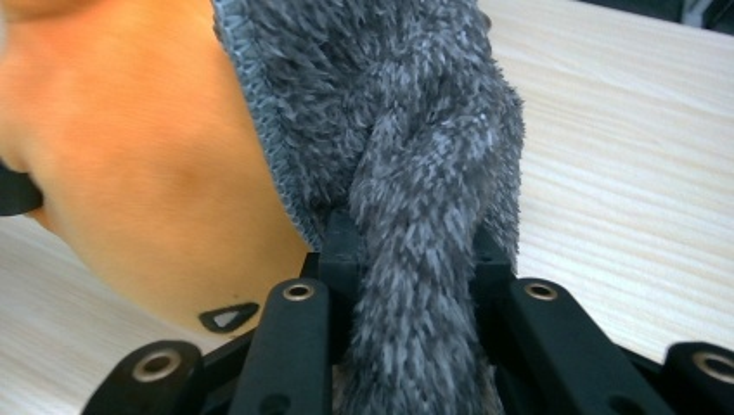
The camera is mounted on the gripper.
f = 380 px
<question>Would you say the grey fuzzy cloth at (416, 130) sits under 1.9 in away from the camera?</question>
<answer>no</answer>
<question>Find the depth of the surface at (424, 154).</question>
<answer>8.2 cm</answer>
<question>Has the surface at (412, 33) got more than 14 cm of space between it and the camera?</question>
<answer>no</answer>
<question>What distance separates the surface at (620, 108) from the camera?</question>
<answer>27.7 cm</answer>
